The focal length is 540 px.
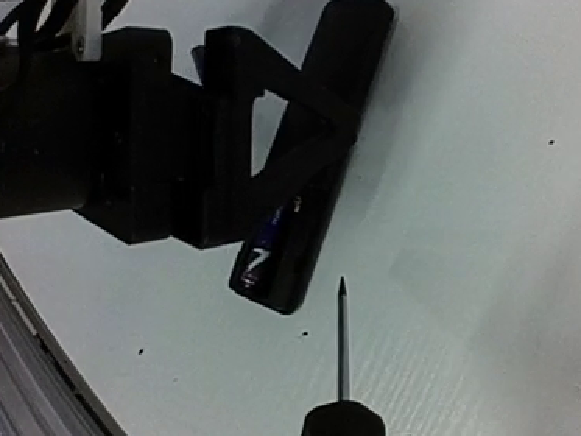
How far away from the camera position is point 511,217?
18.6cm

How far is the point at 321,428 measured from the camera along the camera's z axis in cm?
10.0

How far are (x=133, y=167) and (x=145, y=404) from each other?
171 millimetres

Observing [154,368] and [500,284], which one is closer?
[500,284]

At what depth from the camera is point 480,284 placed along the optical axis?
0.19 m

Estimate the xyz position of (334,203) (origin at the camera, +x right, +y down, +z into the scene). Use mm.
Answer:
(19, -6, 233)

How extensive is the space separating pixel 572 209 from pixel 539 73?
0.189 ft

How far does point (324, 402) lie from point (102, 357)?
160 millimetres

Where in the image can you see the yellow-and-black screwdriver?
(341, 346)

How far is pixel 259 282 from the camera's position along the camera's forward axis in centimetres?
23.4

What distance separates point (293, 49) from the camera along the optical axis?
0.28m

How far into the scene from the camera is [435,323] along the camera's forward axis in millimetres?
193

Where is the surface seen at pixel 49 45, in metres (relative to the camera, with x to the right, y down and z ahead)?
(-0.086, -0.059, 0.169)

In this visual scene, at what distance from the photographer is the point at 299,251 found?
23.1cm

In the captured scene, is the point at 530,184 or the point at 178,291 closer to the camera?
the point at 530,184

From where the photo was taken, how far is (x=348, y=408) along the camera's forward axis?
4.12 inches

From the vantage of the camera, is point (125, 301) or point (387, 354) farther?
point (125, 301)

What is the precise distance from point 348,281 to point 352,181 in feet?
0.14
